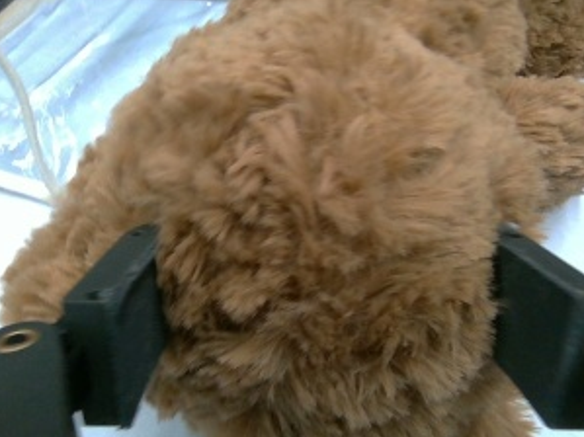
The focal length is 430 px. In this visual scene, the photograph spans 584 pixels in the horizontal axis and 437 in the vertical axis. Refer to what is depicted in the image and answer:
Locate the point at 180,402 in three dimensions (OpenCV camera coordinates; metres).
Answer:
(-0.023, 0.038, 0.086)

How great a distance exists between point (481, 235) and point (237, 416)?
6.0cm

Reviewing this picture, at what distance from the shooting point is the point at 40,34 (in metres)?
0.377

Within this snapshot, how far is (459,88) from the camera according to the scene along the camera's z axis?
8.8 cm

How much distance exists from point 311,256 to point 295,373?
0.023 metres

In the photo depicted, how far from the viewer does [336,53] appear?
8.5 centimetres

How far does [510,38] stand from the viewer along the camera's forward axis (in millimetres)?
137

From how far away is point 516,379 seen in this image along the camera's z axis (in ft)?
0.261

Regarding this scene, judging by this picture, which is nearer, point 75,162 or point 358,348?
point 358,348

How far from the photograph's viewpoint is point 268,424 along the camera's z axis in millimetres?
83

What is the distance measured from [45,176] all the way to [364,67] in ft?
0.717

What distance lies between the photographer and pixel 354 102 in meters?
0.081

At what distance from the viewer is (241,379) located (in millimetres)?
79

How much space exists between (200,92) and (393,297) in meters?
0.053

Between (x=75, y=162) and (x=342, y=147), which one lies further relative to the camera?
(x=75, y=162)

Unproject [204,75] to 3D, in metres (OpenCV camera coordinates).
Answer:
(-0.017, -0.028, 0.082)

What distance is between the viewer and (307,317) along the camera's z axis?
76 mm

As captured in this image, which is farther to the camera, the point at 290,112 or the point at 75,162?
the point at 75,162

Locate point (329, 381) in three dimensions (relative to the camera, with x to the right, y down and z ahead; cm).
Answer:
(0.7, 3.0, 7.8)

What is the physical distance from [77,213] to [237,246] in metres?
0.055
